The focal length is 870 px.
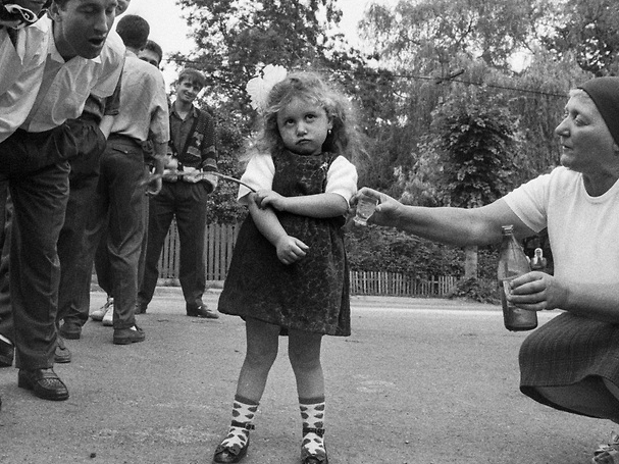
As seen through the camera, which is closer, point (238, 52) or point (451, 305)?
point (451, 305)

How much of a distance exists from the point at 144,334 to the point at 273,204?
2.78 meters

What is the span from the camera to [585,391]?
3.18 m

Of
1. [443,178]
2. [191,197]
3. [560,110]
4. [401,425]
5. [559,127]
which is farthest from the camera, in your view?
[560,110]

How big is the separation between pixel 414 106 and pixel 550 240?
86.4ft

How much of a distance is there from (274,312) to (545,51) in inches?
1078

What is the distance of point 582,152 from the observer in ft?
10.6

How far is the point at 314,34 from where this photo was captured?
35555mm

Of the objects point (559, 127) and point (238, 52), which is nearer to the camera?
point (559, 127)

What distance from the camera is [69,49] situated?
3.68m

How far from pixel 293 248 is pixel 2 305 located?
2.16 metres

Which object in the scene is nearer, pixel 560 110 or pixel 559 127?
pixel 559 127

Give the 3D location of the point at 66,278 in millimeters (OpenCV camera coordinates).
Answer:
(-1355, 262, 4769)

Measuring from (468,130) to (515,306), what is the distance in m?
17.9

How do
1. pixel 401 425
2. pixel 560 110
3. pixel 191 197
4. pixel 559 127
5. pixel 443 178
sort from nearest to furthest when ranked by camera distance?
1. pixel 559 127
2. pixel 401 425
3. pixel 191 197
4. pixel 443 178
5. pixel 560 110

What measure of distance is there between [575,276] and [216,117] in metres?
22.2

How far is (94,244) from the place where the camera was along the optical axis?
19.1 ft

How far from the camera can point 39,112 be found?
3747 millimetres

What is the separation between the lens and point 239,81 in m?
32.5

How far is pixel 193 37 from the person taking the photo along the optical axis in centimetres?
3433

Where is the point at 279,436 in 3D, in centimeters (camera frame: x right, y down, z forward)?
(-12, 82, 351)

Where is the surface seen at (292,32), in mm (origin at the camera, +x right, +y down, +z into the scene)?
(-701, -8058, 34657)

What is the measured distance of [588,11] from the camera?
31573 mm
